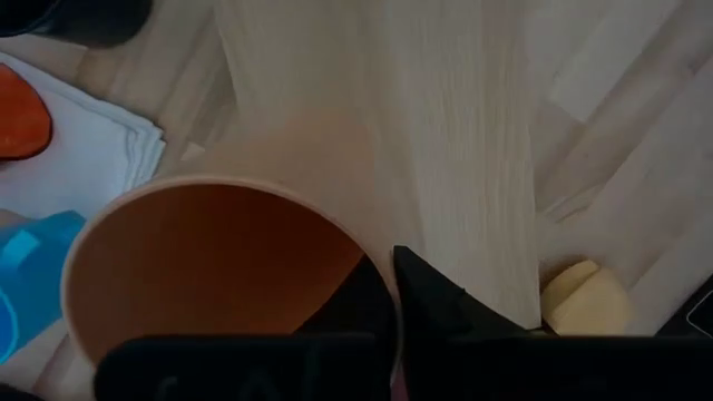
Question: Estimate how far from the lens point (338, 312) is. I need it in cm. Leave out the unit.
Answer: 6.5

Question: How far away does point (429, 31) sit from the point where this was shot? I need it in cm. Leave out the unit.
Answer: 23.9

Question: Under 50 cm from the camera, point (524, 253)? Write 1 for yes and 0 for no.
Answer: 1

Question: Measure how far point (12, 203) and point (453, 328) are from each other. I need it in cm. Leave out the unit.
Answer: 38.0

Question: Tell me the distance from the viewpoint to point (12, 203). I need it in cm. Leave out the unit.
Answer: 29.3

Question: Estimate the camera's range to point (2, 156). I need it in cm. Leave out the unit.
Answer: 24.0

